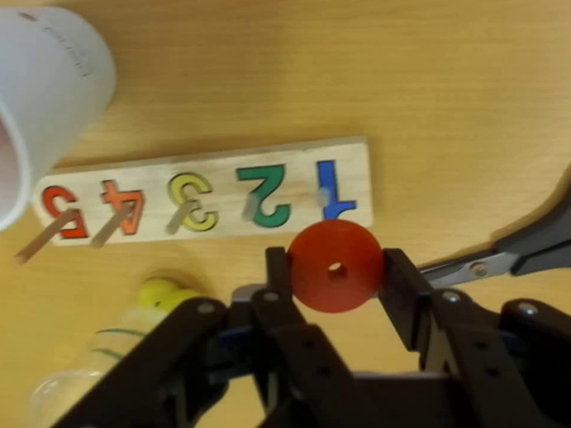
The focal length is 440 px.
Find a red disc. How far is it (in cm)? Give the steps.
Position in the image: (335, 250)
Edge pixels: (332, 220), (341, 311)
Size in pixels = sqrt((341 - 332)^2 + (311 - 220)^2) = 91 px
True size ≈ 3.4 cm
Distance from the camera = focal length * true size / size in pixels = 440 * 3.4 / 91 = 16.4 cm
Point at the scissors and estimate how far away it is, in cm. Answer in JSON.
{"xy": [554, 244], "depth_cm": 24.8}
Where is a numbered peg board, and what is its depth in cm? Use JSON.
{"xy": [279, 173], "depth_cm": 24.8}
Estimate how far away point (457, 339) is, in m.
0.099
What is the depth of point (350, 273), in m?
0.158
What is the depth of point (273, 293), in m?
0.127
